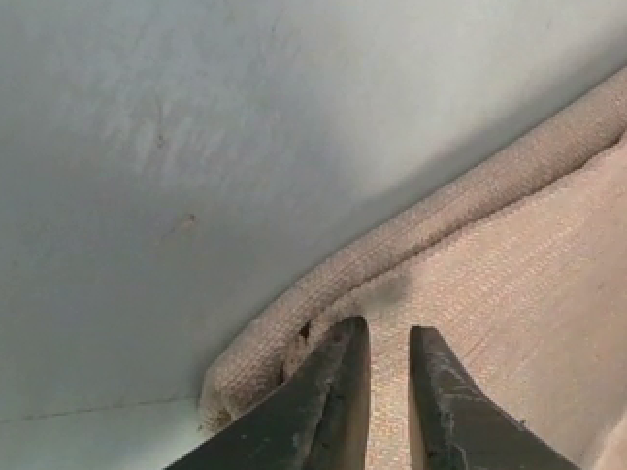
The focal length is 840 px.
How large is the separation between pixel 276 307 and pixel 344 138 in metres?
0.029

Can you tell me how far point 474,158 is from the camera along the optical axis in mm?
162

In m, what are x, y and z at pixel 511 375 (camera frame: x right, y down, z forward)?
(0.052, 0.037, 0.213)

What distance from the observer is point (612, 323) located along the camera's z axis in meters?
0.253

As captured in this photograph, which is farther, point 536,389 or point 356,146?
point 536,389

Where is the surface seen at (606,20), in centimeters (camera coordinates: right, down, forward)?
(6.4, -4.7, 17.8)

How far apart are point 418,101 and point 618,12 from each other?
0.069 metres

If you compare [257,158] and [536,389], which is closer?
[257,158]

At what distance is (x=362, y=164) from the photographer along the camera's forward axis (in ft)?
0.450

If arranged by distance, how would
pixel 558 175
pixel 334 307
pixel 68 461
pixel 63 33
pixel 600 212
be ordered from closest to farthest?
pixel 63 33 < pixel 68 461 < pixel 334 307 < pixel 558 175 < pixel 600 212

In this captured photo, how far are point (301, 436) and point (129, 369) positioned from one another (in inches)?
1.39

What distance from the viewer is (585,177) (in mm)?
189

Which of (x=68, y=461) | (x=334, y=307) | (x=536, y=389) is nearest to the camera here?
(x=68, y=461)

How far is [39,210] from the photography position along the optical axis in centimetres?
9.8

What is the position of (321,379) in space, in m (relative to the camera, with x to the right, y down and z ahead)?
(0.001, 0.020, 0.113)

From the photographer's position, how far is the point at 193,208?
0.376 ft

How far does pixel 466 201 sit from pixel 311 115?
0.048 m

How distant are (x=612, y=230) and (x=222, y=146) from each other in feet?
0.452

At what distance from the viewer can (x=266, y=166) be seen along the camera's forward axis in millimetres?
122

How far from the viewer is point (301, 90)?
12.0 cm

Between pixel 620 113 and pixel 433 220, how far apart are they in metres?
0.067

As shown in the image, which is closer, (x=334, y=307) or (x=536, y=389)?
(x=334, y=307)

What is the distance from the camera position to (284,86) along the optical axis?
117 millimetres
